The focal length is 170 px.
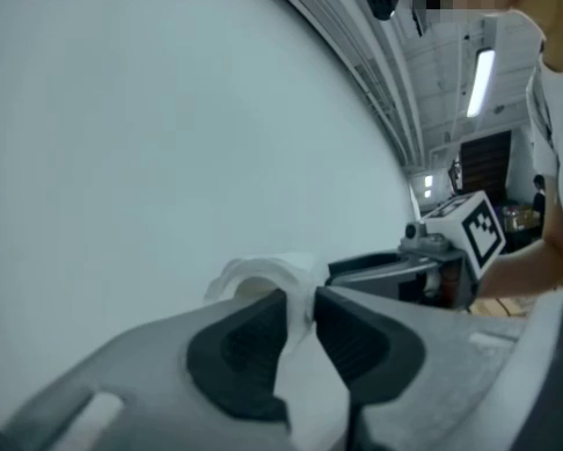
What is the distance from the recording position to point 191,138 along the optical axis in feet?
0.812

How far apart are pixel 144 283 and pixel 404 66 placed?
6.907 feet

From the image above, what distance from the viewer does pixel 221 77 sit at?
291 millimetres

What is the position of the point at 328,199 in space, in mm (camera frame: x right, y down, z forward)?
(156, -84, 563)

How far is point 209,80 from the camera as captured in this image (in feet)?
0.884

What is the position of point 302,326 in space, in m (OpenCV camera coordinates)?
(0.013, 0.065, 0.106)

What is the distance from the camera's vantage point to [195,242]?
243 millimetres

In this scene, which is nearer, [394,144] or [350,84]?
[350,84]

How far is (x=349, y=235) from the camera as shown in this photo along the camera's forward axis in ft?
2.133

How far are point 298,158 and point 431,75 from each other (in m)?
2.471

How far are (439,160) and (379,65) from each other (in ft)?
10.573

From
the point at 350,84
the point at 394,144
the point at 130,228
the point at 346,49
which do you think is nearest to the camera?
the point at 130,228

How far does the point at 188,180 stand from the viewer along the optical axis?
243mm

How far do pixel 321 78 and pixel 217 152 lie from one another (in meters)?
0.862

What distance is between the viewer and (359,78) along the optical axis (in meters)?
1.143

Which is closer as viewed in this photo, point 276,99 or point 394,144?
point 276,99

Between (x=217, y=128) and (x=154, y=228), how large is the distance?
0.206m

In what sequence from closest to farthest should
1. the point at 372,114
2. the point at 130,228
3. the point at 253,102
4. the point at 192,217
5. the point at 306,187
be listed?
the point at 130,228
the point at 192,217
the point at 253,102
the point at 306,187
the point at 372,114

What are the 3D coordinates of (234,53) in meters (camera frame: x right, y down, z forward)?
(-0.128, -0.435, 0.318)

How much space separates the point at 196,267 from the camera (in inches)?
9.44

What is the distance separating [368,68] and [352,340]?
2006mm

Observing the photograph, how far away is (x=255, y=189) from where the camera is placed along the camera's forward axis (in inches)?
13.35

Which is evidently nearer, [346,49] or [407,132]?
[346,49]
